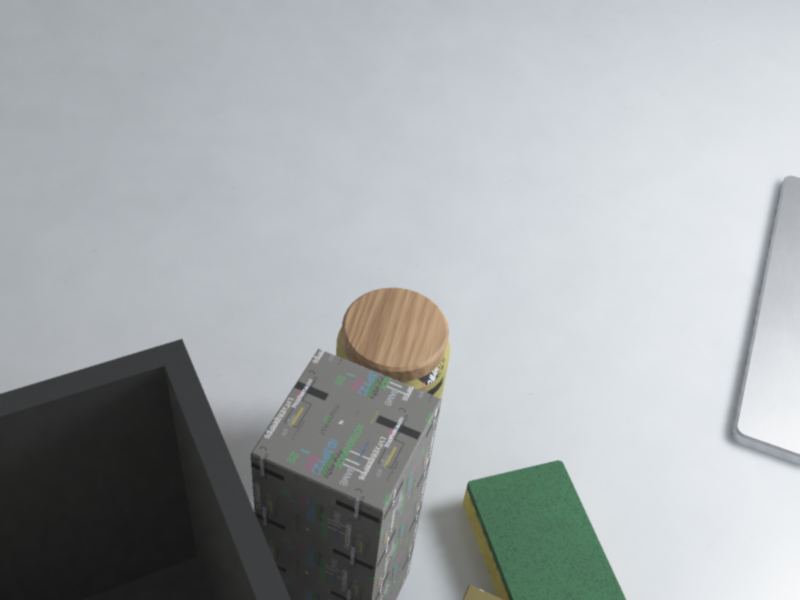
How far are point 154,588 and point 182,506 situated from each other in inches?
3.09

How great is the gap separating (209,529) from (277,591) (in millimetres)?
115

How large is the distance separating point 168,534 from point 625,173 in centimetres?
55.8

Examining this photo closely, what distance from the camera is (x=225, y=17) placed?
1.080 metres

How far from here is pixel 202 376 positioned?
77.9 cm

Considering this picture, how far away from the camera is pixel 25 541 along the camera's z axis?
1.892 feet

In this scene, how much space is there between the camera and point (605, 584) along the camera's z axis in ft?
2.170

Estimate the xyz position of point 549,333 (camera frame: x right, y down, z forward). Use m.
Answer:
(0.123, 0.028, 0.833)

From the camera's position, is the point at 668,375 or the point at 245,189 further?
the point at 245,189

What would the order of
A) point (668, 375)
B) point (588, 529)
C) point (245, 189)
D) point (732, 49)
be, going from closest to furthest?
1. point (588, 529)
2. point (668, 375)
3. point (245, 189)
4. point (732, 49)

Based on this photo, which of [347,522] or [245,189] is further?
[245,189]

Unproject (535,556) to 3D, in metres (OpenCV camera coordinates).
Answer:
(0.090, 0.170, 0.671)

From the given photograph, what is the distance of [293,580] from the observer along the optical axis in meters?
0.587

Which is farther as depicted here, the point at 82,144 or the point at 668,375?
the point at 82,144

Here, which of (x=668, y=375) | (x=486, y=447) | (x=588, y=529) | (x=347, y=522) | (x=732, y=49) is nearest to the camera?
(x=347, y=522)

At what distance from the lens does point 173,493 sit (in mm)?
609

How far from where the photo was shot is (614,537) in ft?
2.352

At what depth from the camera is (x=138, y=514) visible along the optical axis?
60.9cm

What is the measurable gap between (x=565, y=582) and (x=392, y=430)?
22.0cm

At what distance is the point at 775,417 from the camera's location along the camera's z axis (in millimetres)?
781

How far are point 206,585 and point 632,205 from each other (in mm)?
519

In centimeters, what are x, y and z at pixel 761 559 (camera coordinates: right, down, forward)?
(25.6, 18.4, 71.5)

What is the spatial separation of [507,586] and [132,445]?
26.2 centimetres
